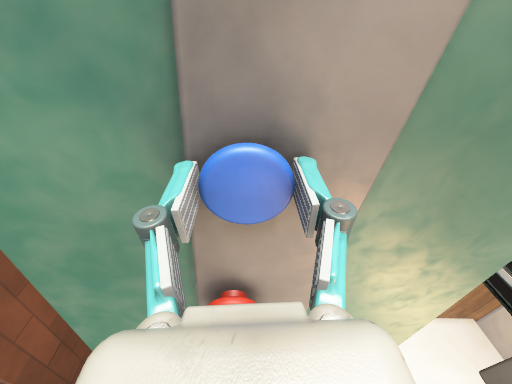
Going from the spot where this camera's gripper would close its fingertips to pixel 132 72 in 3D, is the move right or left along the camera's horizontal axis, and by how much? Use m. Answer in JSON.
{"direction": "left", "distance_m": 0.058}

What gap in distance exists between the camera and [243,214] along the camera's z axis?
0.459ft

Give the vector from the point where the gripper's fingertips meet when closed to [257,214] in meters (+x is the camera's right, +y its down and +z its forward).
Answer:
(0.007, 0.017, 0.004)

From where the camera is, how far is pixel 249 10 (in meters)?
0.097

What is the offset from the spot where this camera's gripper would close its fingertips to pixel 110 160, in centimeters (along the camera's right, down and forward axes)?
(-8.9, -1.7, 1.1)

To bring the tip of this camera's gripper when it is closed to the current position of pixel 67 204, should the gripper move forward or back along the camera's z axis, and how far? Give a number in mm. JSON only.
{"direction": "forward", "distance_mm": 32}

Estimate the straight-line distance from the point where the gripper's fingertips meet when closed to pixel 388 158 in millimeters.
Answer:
99

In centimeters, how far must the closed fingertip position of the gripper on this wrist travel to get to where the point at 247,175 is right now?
1.5

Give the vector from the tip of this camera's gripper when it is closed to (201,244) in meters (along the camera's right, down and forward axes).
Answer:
(-0.040, 0.047, 0.053)

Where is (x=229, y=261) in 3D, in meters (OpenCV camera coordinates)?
(-0.024, 0.063, 0.205)

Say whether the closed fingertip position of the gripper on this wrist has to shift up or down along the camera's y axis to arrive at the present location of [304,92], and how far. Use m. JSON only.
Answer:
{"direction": "up", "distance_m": 0.048}

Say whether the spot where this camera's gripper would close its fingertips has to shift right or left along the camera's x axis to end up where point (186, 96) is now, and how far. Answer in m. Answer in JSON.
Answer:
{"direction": "left", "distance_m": 0.030}

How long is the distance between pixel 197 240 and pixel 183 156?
0.242 ft

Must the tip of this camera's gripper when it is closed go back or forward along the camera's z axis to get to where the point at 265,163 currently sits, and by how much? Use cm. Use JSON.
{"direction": "back", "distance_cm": 1.8}

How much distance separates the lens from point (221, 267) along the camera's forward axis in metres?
0.211

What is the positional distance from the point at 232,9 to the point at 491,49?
132 mm

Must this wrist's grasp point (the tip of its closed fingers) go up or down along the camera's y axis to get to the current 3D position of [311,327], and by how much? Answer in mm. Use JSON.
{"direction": "down", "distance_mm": 35}

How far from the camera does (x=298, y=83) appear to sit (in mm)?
115

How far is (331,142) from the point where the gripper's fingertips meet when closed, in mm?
57

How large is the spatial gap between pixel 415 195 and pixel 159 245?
7.24 inches
